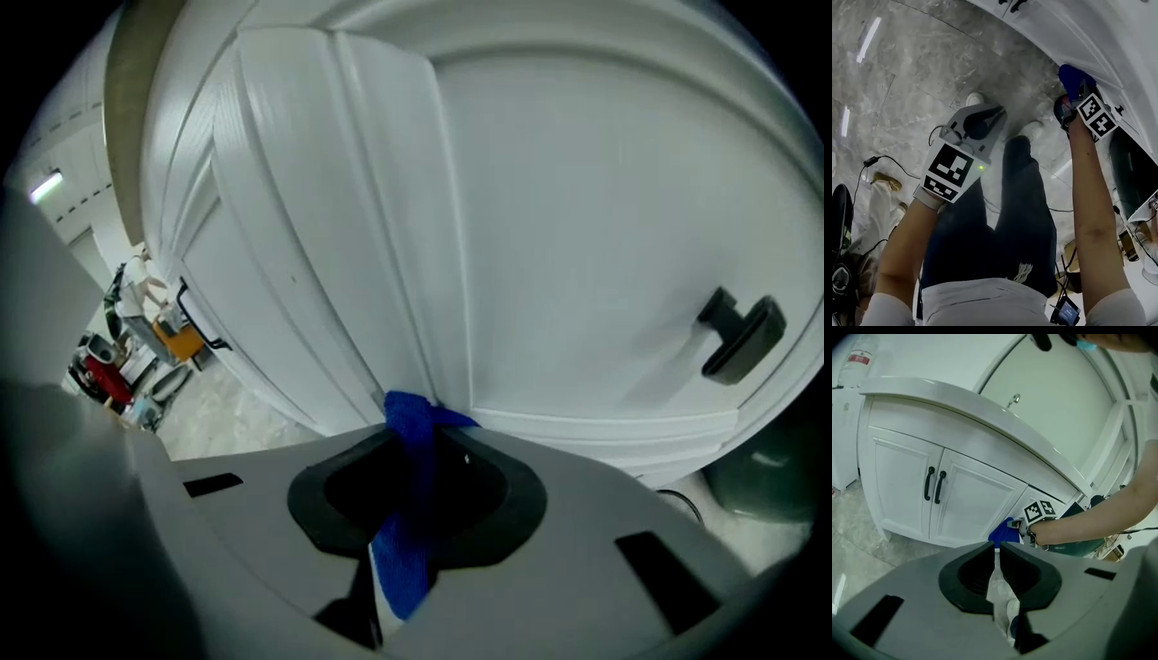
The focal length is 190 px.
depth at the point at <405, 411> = 9.5 centimeters
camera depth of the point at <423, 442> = 8.9 centimeters
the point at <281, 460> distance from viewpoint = 5.4 centimeters
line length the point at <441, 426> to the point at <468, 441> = 2.0 centimeters
